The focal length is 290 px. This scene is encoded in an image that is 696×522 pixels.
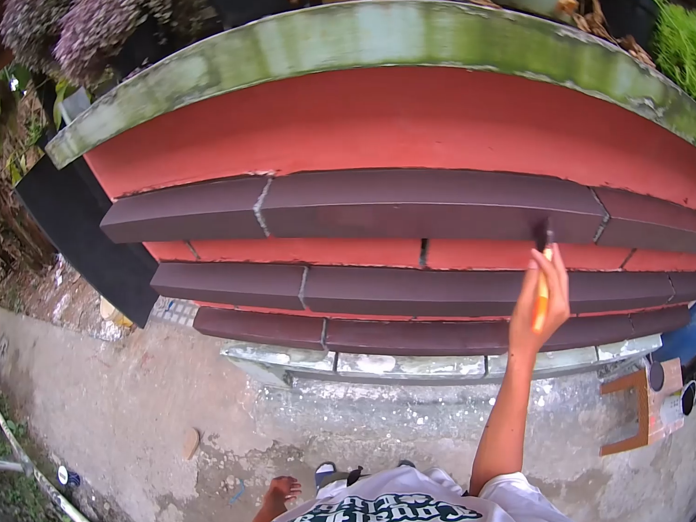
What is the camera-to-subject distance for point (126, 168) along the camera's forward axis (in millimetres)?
494

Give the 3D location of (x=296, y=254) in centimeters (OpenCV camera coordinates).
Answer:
(-12.4, -1.7, 68.2)

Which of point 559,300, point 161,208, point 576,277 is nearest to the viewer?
point 559,300

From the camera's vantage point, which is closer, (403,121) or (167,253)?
(403,121)

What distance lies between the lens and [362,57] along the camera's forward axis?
0.239 metres

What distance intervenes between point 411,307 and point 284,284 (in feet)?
1.285

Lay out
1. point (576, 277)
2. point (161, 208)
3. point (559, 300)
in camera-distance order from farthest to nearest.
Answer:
point (576, 277) → point (161, 208) → point (559, 300)

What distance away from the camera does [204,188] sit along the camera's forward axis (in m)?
0.524

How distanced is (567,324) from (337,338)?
2.763ft

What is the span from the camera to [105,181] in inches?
20.53

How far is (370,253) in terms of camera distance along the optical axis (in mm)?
640

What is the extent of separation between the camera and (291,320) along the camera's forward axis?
0.925 meters

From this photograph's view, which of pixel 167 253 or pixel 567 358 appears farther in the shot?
pixel 567 358

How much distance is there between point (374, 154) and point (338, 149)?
0.058 metres

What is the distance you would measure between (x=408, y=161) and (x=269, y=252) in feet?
1.356

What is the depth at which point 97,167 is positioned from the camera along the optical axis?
0.485m

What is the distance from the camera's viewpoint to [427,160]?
1.406 feet

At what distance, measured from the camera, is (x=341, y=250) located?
2.121 ft

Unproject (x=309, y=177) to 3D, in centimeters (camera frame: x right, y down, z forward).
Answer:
(-6.6, -14.6, 48.1)

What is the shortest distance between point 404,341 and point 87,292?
3851 millimetres

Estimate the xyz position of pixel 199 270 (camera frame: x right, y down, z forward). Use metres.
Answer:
(-0.434, 0.026, 0.752)

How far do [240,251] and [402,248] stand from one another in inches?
15.87

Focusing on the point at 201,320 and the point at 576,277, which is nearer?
the point at 576,277
